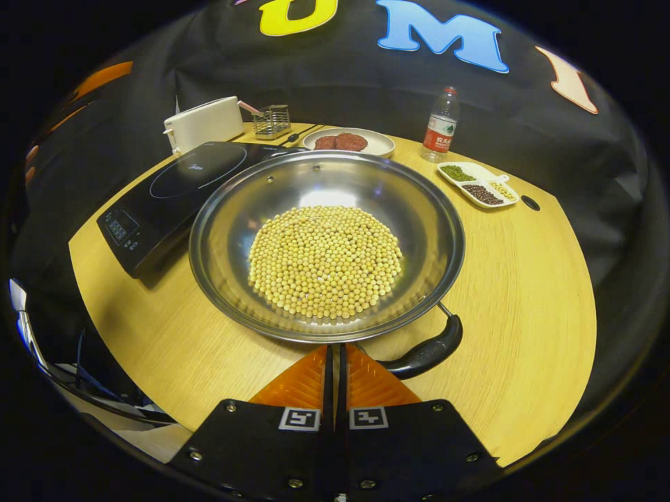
**Camera distance of the spot at [350, 275], in centimeters?**
Approximately 21.8 cm.

**Camera distance of the induction cooktop at [172, 191], in centimeters?**
Approximately 27.3 cm.

**Camera distance of the pot at [325, 245], in centimeters?**
Approximately 24.2 cm.

**Camera distance of the toaster at [204, 125], in centimeters?**
Approximately 41.6 cm.

**Camera distance of the spot at [328, 141], in centimeters?**
Approximately 45.3 cm.

**Camera distance of the spot at [403, 211], in centimeters?**
Approximately 24.0 cm.

**How far into the scene is the spot at [495, 361], counting from the camera, in centimeters?**
That's 16.1 cm.

**Depth of the spot at [145, 275] from the viewer, in centimeters?**
The camera is 22.2 cm from the spot at [145, 275].

